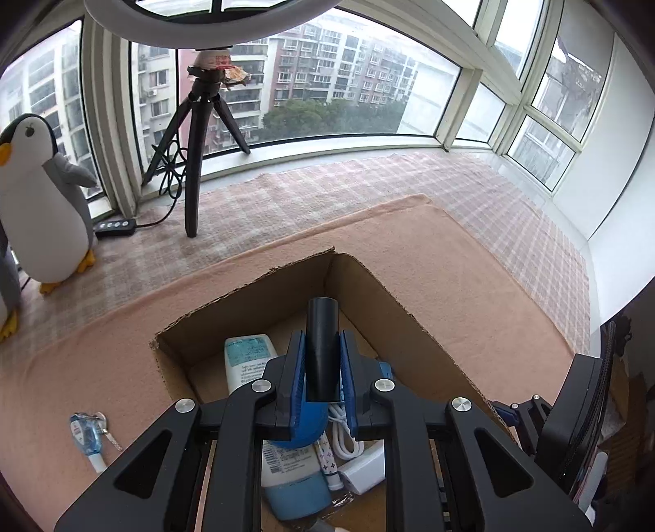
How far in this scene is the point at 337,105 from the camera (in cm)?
43.2

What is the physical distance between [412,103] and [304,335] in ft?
2.276

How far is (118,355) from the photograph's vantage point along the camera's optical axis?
0.544 feet

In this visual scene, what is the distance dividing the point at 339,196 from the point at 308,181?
0.059 metres

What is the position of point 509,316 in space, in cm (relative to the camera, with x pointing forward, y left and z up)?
(28.6, -26.9, -6.3)

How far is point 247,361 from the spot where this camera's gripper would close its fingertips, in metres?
0.067

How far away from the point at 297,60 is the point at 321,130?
167 mm

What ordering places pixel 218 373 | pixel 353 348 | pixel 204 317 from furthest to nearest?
pixel 218 373
pixel 204 317
pixel 353 348

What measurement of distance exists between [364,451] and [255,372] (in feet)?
0.326

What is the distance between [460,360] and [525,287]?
0.249 metres

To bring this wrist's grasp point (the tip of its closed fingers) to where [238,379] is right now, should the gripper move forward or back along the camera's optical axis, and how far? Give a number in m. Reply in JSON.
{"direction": "forward", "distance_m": 0.024}

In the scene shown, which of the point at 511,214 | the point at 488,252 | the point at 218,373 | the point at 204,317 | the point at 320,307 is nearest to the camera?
the point at 320,307

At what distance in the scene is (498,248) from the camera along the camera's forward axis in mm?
392

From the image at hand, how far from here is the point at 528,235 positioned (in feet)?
1.566

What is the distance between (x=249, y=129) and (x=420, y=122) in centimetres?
52.6

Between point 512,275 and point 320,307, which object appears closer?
point 320,307

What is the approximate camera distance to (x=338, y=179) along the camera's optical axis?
1.350 ft

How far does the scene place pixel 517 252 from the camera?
1.335 ft

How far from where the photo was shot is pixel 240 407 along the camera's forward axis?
0.065m

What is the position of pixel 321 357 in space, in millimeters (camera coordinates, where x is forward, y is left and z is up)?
(106, 0, -37)

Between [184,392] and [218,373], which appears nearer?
[184,392]

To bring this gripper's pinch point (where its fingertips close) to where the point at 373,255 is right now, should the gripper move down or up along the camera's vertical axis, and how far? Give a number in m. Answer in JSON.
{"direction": "up", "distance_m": 0.055}

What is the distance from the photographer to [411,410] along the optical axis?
0.208 ft

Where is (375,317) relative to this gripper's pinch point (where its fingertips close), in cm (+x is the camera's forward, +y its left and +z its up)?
(7.6, -4.5, -0.3)

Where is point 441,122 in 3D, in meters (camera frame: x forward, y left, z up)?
(0.657, -0.393, 0.493)

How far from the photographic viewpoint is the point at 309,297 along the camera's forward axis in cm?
23.0

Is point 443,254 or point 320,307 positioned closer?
point 320,307
